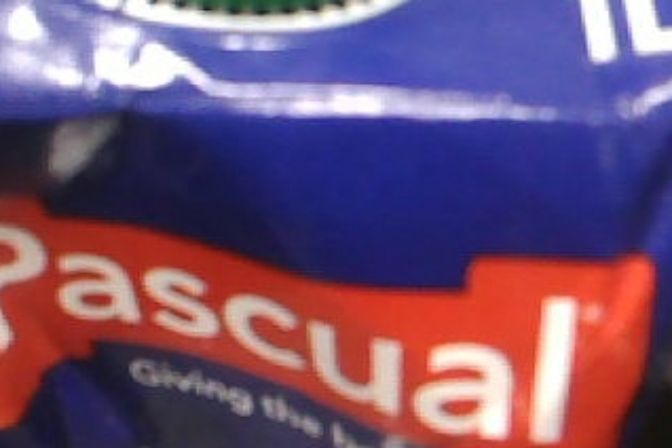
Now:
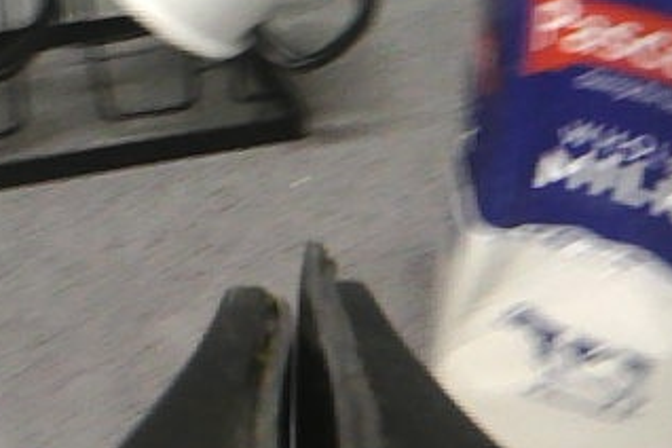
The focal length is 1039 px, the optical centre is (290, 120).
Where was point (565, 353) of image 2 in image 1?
out of view
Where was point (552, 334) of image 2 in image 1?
out of view
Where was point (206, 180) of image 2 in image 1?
hidden
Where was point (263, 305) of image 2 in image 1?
on the gripper
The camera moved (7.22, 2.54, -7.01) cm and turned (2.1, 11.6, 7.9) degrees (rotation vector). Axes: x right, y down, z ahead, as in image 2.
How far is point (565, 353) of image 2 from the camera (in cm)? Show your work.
In image 1: out of view, so can't triangulate
Depth by eye ≈ 27.1 cm
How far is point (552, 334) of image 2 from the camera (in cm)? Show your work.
In image 1: out of view, so can't triangulate
Depth by eye ≈ 27.0 cm
